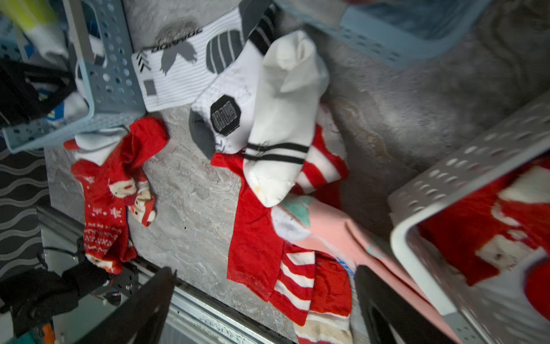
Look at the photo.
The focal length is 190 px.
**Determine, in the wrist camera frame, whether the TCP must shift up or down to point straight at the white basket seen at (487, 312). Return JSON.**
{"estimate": "down"}

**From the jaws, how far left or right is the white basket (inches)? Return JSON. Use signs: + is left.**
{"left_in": -8.6}

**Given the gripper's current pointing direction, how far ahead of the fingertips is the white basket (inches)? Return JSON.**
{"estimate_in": 2.0}

